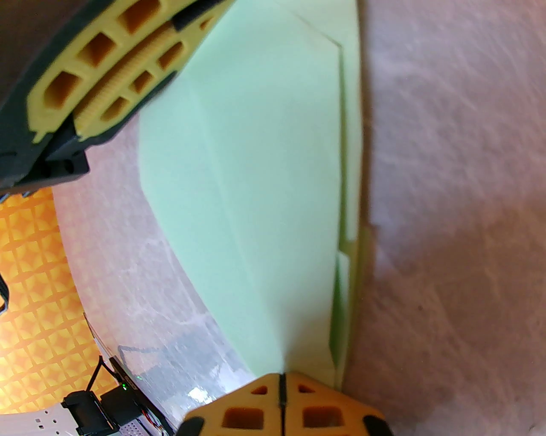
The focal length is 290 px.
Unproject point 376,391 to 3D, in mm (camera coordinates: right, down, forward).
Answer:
(27, 44, 68)

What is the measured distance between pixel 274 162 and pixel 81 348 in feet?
2.413

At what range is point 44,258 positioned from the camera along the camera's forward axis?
1.488 feet

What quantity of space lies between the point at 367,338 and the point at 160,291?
117 millimetres

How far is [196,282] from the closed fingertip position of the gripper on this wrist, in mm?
51

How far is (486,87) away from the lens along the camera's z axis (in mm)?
33

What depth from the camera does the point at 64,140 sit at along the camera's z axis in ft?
0.209

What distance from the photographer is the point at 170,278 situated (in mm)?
131

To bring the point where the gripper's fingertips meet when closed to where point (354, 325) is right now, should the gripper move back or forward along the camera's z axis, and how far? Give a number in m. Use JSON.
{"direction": "back", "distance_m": 0.024}

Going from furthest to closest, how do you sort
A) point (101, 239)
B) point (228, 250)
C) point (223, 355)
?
point (101, 239), point (223, 355), point (228, 250)

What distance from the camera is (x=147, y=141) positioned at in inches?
4.18

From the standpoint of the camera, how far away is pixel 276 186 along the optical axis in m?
0.069

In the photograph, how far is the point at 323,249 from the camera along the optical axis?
0.216ft

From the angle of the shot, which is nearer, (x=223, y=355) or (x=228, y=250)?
(x=228, y=250)

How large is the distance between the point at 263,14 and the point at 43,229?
63.8cm

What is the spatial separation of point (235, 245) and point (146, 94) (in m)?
0.058

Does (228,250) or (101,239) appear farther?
(101,239)

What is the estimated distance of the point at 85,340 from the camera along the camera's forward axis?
540mm

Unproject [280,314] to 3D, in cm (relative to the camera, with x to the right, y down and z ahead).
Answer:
(0.1, 2.3, 8.3)

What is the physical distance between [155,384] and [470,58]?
32.0 centimetres

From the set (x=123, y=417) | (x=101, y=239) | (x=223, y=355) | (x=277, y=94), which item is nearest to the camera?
(x=277, y=94)

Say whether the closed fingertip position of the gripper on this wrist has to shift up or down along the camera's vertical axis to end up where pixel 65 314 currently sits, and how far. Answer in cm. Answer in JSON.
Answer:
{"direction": "down", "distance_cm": 13.4}

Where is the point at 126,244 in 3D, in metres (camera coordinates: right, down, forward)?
(-0.095, 0.005, 0.160)

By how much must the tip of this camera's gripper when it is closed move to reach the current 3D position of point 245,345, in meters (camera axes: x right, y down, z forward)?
(-0.014, -0.008, 0.011)

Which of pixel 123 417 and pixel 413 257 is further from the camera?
pixel 123 417

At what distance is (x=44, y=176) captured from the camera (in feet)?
0.222
